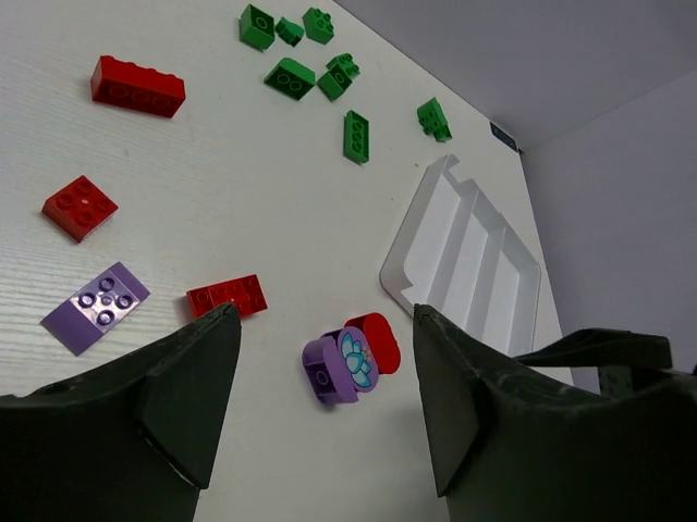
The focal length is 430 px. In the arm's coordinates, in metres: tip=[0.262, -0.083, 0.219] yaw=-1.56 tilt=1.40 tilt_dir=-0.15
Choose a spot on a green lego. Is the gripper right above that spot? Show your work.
Green lego: at (291, 78)
Where the gripper would land: (127, 387)
Error right in the image: about 0.090 m
Error up in the image: about 0.334 m
Image right, in the arm's axes = (cos(yaw), sin(yaw)) = (cos(-1.56), sin(-1.56)) = (0.011, -1.000)
Image up, in the arm's axes = (-sin(yaw), cos(yaw)) = (1.000, 0.011)
Move = error right * image right + error up * image up = 0.090 * (0.011, -1.000) + 0.334 * (1.000, 0.011) = (0.335, -0.086) m
Target = tip + move = (0.262, -0.083) + (0.335, -0.086) = (0.597, -0.169) m
Distance to move = sqrt(0.335^2 + (-0.086)^2) = 0.346 m
Lined up (within 0.02 m)? 0.346 >= 0.02, so no
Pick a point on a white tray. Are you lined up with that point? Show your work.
White tray: at (451, 261)
Where the gripper would land: (127, 387)
Error right in the image: about 0.359 m
Error up in the image: about 0.201 m
Image right, in the arm's axes = (cos(yaw), sin(yaw)) = (cos(-1.56), sin(-1.56)) = (0.011, -1.000)
Image up, in the arm's axes = (-sin(yaw), cos(yaw)) = (1.000, 0.011)
Move = error right * image right + error up * image up = 0.359 * (0.011, -1.000) + 0.201 * (1.000, 0.011) = (0.205, -0.357) m
Target = tip + move = (0.262, -0.083) + (0.205, -0.357) = (0.467, -0.440) m
Distance to move = sqrt(0.205^2 + (-0.357)^2) = 0.412 m
Lined up (within 0.02 m)? 0.412 >= 0.02, so no
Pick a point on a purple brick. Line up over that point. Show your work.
Purple brick: at (98, 307)
Where the gripper would land: (127, 387)
Error right in the image: about -0.034 m
Error up in the image: about 0.045 m
Image right, in the arm's axes = (cos(yaw), sin(yaw)) = (cos(-1.56), sin(-1.56)) = (0.011, -1.000)
Image up, in the arm's axes = (-sin(yaw), cos(yaw)) = (1.000, 0.011)
Move = error right * image right + error up * image up = -0.034 * (0.011, -1.000) + 0.045 * (1.000, 0.011) = (0.045, 0.034) m
Target = tip + move = (0.262, -0.083) + (0.045, 0.034) = (0.307, -0.049) m
Distance to move = sqrt(0.045^2 + 0.034^2) = 0.056 m
Lined up before the move (within 0.02 m)? 0.056 >= 0.02, so no
